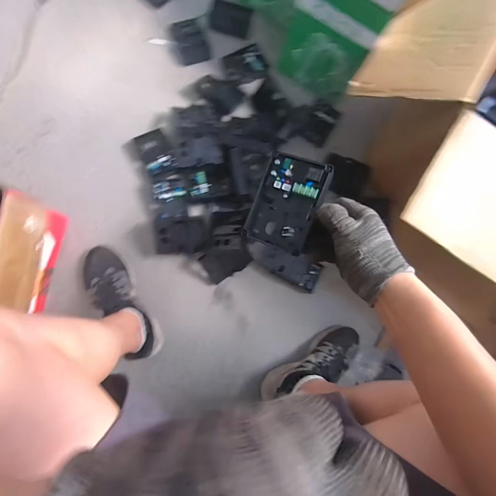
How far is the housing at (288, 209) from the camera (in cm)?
36.6
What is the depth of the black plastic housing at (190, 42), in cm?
74.5
